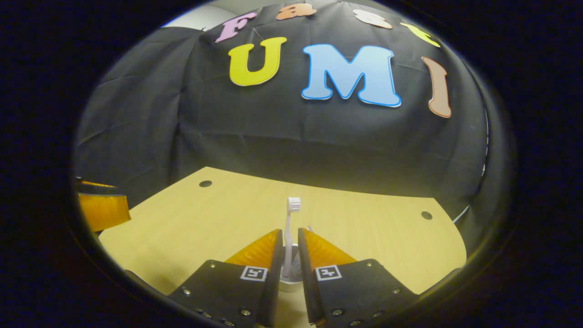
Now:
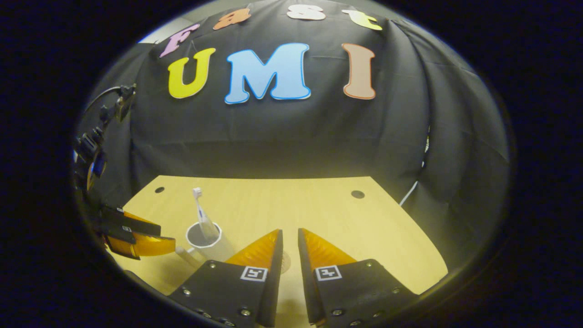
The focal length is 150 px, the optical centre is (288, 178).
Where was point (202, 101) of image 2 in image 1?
[269, 93]
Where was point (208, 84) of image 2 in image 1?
[279, 74]
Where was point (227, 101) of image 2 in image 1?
[304, 95]
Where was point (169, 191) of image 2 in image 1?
[218, 186]
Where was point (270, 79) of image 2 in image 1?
[358, 79]
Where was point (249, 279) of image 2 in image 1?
on the gripper
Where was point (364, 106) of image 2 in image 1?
[442, 124]
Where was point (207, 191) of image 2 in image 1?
[266, 194]
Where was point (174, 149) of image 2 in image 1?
[229, 140]
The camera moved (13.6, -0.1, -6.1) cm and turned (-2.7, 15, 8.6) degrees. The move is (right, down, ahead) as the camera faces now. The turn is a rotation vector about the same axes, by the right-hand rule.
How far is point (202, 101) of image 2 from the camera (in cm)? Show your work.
In image 1: (269, 93)
Lens distortion: too large to triangulate
Depth by eye ≈ 51.3 cm
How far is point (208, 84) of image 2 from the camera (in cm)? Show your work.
In image 1: (279, 74)
Lens distortion: too large to triangulate
Depth by eye ≈ 47.0 cm
